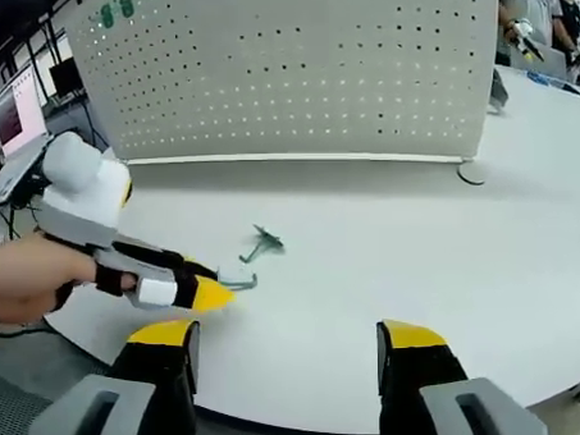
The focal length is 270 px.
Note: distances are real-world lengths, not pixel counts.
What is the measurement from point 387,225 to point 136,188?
1.423 ft

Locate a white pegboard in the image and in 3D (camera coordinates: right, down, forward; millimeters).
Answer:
[306, 36], at (23, -228, 287)

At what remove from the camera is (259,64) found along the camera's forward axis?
12.86 inches

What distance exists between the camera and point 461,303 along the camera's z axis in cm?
22.2

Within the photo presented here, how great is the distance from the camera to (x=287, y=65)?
1.057ft

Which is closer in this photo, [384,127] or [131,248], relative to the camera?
[131,248]

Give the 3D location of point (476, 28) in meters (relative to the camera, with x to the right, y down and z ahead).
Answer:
(0.242, -0.232, 0.217)

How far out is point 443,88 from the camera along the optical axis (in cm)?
29.5

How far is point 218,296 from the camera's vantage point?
0.749ft

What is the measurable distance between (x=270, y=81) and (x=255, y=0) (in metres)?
0.12

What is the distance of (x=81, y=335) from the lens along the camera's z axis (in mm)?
243

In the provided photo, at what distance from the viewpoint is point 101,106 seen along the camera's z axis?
1.379 feet

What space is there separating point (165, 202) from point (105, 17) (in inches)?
13.77

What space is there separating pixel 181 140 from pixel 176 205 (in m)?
0.14

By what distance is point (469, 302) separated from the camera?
0.22 metres

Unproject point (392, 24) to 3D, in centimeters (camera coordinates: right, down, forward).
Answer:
(12.8, -23.2, 25.1)

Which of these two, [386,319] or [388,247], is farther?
[388,247]

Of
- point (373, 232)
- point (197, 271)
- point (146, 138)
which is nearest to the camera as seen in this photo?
point (197, 271)
